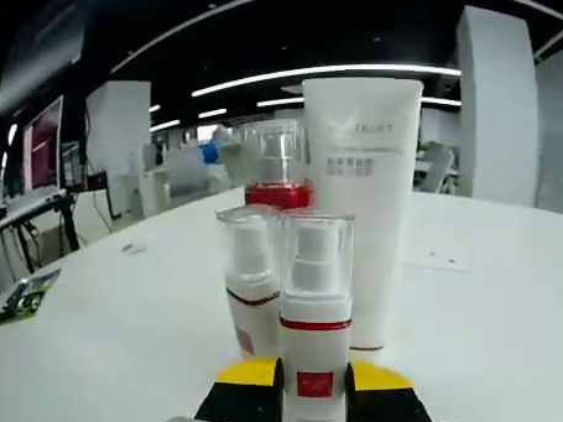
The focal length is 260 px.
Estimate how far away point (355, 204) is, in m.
0.119
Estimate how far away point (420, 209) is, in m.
0.634
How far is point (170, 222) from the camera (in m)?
0.569
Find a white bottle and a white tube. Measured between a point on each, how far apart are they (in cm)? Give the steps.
White bottle: at (316, 240), depth: about 9.0 cm
White tube: at (363, 119), depth: about 10.9 cm
Offset in the image plane: about 5.9 cm
Depth offset = 10.9 - 9.0 = 1.9 cm
Straight-line distance = sqrt(offset in the image plane^2 + depth offset^2) = sqrt(5.9^2 + 1.9^2) = 6.2 cm
